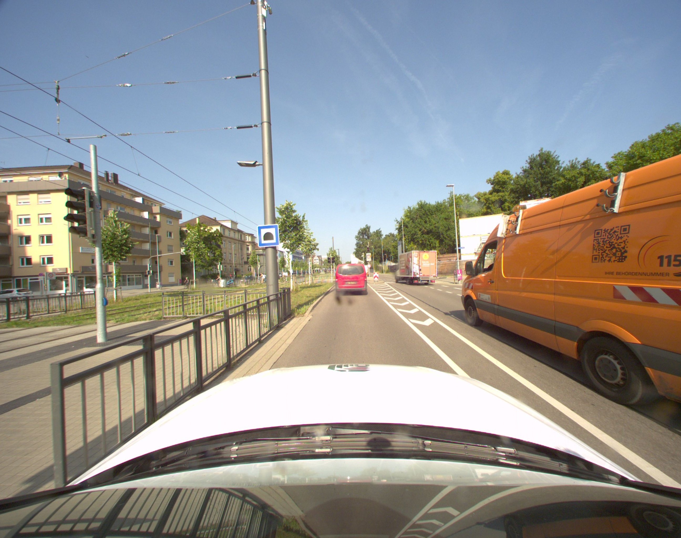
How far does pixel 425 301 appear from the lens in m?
11.1

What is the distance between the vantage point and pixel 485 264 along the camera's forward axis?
5872 millimetres

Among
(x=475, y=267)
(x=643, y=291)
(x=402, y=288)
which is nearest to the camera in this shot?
(x=643, y=291)

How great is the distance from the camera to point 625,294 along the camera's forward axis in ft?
8.52

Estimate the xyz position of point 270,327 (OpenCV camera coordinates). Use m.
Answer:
(-1.91, 1.52, 6.48)

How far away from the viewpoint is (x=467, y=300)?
682 cm

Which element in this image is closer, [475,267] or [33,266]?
[475,267]

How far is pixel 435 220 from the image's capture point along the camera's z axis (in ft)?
177

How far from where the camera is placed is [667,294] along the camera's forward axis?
2.30 meters

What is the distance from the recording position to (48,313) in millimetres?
13147

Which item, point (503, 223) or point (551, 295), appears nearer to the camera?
point (551, 295)

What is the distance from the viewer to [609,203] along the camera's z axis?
2775 mm

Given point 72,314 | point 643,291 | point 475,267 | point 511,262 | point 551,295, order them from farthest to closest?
point 72,314, point 475,267, point 511,262, point 551,295, point 643,291

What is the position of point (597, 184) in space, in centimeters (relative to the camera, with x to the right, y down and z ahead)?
(311, -101, 314)

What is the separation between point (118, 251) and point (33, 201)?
32.3m

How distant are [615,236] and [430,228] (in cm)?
5269

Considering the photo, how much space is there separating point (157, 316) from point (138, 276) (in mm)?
45785

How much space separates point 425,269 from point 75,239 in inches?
1792

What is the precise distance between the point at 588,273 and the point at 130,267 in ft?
176

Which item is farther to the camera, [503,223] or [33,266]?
[33,266]

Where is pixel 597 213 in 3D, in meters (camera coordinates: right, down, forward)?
(3.03, -0.64, 3.06)

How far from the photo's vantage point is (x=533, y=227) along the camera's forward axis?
4.20m

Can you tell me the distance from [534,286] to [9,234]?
56.6m
